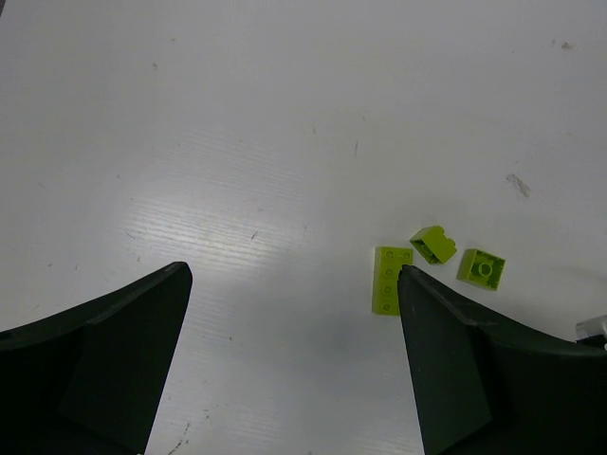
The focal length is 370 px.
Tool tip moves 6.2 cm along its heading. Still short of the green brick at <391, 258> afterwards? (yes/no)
Yes
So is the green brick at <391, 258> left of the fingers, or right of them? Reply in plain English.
Right, as far as I can tell.
